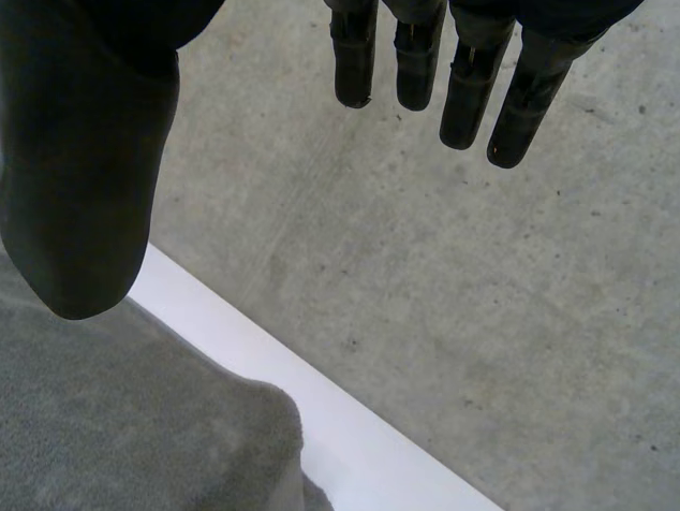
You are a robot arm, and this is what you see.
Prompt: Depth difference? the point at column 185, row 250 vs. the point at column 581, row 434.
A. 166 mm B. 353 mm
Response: A

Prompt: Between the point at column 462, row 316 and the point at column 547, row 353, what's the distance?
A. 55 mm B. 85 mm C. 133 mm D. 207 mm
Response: C

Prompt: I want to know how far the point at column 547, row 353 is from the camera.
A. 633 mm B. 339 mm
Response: A

